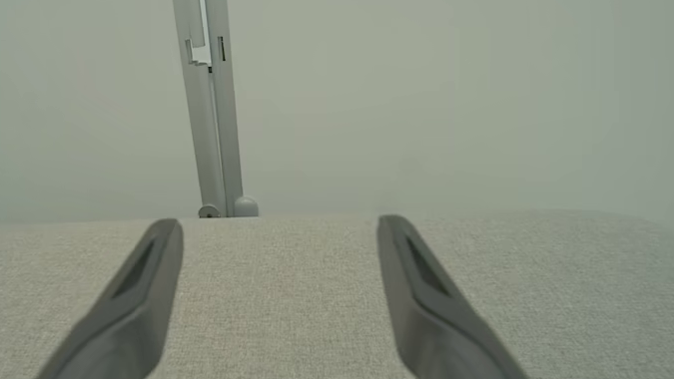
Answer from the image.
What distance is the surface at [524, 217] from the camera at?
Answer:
Close to 49.8 cm.
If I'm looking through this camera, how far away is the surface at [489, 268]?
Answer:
Close to 40.5 cm.
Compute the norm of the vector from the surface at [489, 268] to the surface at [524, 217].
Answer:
They're about 11.5 cm apart.
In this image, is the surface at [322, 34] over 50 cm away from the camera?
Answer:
yes
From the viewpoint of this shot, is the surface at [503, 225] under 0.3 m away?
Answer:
no
